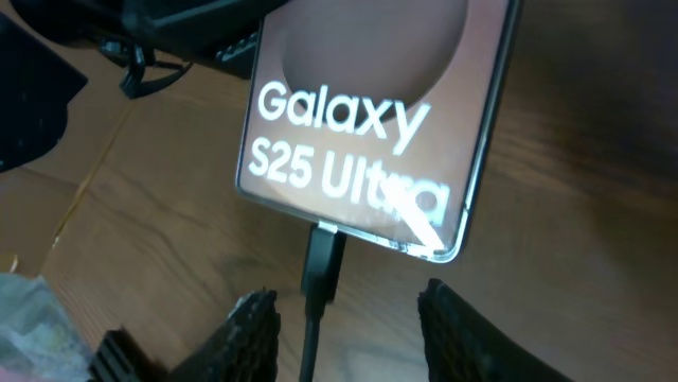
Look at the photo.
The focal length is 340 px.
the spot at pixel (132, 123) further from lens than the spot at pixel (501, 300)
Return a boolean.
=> True
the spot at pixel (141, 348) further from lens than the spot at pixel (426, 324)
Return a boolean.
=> True
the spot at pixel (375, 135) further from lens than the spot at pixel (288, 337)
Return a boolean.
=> False
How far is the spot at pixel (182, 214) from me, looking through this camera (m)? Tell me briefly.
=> Close to 0.542 metres.
